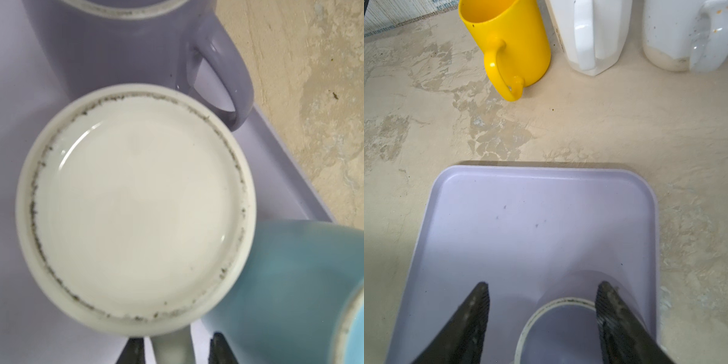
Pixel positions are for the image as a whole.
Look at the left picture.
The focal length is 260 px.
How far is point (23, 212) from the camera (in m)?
0.08
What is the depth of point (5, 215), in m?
0.15
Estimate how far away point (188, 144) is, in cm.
8.6
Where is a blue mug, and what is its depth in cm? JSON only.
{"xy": [305, 297], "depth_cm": 7.7}
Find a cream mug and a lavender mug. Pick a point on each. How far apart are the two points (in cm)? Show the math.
Cream mug: pixel (137, 209), depth ≈ 8.2 cm
Lavender mug: pixel (137, 44), depth ≈ 9.3 cm
Difference across the image ≈ 5.5 cm
Depth difference = 9.3 − 8.2 = 1.1 cm
Straight-line distance = √(difference across the image² + depth difference²) = √(5.5² + 1.1²) = 5.6 cm
